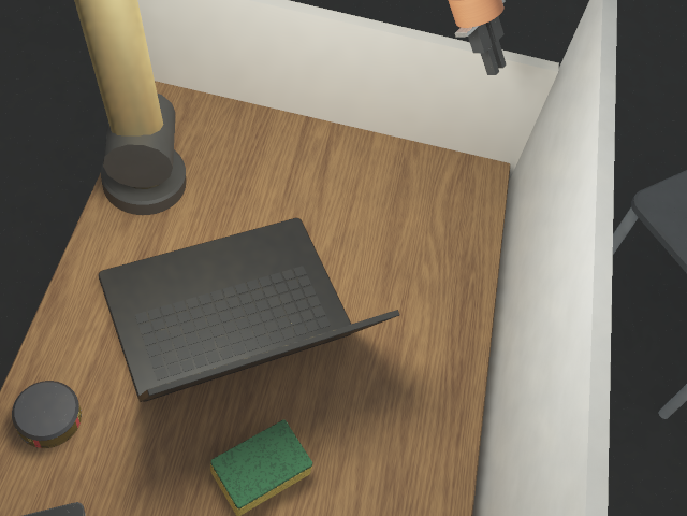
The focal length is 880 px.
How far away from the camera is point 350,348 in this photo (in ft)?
4.26

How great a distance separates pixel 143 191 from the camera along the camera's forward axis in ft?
4.48

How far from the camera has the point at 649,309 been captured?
247.5 centimetres

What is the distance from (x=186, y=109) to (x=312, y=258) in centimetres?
37.4

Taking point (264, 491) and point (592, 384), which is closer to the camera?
point (592, 384)

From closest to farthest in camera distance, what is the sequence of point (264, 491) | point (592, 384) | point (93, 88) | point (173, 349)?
point (592, 384) → point (264, 491) → point (173, 349) → point (93, 88)

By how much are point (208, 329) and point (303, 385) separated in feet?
0.52

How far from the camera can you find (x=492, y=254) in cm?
142.9

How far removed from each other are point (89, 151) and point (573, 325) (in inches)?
74.63

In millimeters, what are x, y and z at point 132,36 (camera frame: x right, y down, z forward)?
(-271, -284, 1128)

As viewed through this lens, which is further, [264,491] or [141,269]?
[141,269]

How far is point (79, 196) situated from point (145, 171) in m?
1.22

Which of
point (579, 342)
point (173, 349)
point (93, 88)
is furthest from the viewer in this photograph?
point (93, 88)

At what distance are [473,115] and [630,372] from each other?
1175 millimetres

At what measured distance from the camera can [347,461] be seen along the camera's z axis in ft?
3.95

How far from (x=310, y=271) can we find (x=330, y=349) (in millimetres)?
132

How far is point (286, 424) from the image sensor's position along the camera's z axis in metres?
1.18

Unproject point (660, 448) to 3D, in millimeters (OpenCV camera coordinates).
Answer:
(808, 485, 2238)

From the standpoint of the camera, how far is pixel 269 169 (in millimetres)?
1468

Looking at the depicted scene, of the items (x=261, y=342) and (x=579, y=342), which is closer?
(x=579, y=342)

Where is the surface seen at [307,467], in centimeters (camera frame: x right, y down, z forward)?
(-4.7, 27.4, 115.3)

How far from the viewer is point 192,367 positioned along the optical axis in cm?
123.7

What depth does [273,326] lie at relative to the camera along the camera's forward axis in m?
1.29
